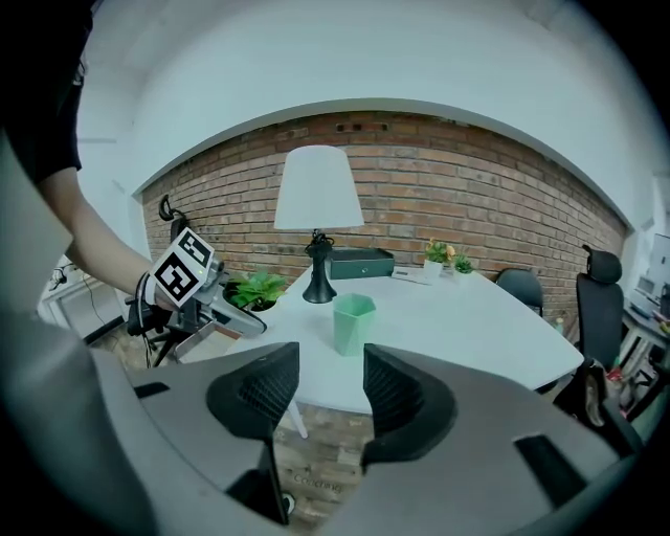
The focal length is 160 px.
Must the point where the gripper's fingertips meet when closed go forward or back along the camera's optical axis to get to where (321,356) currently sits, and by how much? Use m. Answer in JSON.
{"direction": "forward", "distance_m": 0.145}

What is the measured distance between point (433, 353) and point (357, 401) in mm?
169

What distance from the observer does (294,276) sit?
87.1 centimetres

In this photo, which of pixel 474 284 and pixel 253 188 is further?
pixel 253 188

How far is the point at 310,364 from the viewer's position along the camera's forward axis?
0.234 metres

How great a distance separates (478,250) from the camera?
0.605m

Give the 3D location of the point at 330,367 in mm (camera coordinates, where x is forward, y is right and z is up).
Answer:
(229, -4, -162)

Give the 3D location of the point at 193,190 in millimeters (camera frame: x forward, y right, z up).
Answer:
(866, -1015, 562)

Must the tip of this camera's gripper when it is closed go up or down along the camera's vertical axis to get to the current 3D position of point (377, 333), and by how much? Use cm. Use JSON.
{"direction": "down", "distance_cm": 8.4}

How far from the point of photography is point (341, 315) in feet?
0.737

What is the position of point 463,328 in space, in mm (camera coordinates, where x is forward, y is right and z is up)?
(295, 305, -143)

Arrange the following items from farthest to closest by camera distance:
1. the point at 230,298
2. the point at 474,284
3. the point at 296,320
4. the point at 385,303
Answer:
the point at 474,284 > the point at 385,303 > the point at 296,320 > the point at 230,298

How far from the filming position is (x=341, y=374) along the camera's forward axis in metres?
0.218

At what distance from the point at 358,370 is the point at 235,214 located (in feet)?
3.279

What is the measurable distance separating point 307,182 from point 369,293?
0.343 m

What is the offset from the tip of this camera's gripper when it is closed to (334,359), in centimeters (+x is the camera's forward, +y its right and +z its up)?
(13.9, 1.0, -10.3)

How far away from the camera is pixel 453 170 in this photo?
1.744ft

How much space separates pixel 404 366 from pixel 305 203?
28.2 centimetres

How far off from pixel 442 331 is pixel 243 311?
15.65 inches

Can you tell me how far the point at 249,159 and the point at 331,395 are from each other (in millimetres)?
1040

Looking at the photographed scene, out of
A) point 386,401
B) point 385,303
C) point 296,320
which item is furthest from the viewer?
point 385,303

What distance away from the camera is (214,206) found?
0.862 meters

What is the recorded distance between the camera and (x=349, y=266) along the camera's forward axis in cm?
54.9

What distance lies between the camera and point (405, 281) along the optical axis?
0.549 metres

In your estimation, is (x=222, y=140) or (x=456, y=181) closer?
(x=456, y=181)

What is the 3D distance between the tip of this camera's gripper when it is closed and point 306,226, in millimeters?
220

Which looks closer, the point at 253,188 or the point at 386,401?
the point at 386,401
